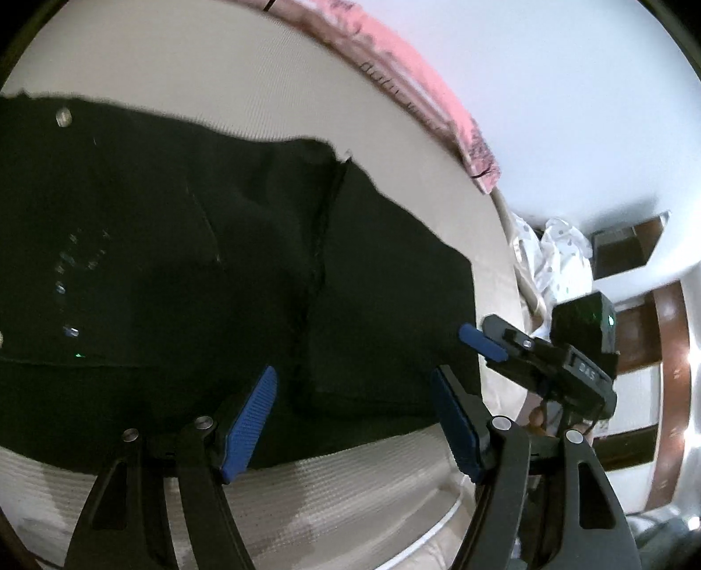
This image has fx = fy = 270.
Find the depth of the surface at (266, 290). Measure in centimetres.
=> 15.8 cm.
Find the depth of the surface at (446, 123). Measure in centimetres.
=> 43.7 cm.
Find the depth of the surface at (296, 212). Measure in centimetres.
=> 18.7 cm.
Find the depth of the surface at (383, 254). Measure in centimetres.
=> 22.9 cm.
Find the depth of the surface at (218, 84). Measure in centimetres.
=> 17.4 cm.
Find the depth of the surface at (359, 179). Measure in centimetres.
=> 22.1 cm.
